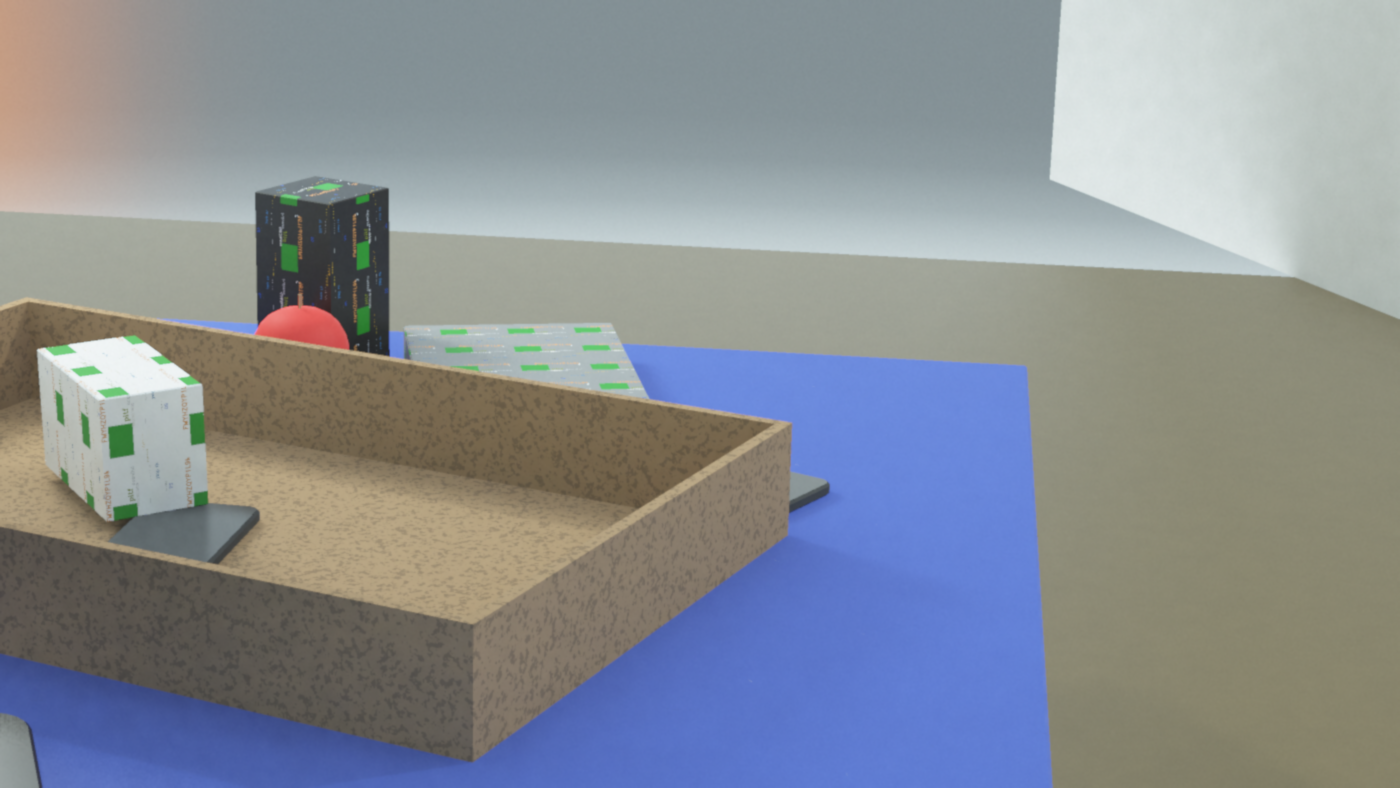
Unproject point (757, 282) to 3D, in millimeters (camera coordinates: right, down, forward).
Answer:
(129, -249, 6025)

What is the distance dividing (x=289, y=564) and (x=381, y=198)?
46.9cm

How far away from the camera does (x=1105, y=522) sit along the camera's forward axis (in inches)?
177.22

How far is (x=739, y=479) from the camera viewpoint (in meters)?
1.629

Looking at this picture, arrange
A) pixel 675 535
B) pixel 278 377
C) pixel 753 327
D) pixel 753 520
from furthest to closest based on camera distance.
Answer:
pixel 753 327 → pixel 278 377 → pixel 753 520 → pixel 675 535

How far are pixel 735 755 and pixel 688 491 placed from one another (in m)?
0.221

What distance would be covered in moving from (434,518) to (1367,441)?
356.1cm

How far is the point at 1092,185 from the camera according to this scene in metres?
7.019

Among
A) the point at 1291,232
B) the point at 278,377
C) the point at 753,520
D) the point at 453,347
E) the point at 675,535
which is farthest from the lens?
the point at 1291,232

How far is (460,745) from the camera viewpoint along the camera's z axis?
1.367m

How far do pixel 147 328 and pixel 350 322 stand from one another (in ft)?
0.597

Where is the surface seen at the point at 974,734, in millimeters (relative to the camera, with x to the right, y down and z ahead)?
(145, 179, 1419)

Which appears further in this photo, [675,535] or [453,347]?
[453,347]

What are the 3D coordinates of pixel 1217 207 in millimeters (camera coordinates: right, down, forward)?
(1247, -449, 6491)

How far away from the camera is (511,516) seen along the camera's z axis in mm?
1725

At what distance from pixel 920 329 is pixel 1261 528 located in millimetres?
1319

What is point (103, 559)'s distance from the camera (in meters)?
1.439

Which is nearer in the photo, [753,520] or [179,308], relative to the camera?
[753,520]

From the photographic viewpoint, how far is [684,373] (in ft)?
6.783

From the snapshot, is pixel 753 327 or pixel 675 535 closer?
pixel 675 535

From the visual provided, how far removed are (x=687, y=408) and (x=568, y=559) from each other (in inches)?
11.57

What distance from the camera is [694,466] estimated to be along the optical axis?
1722mm

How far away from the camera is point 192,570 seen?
1.415 m
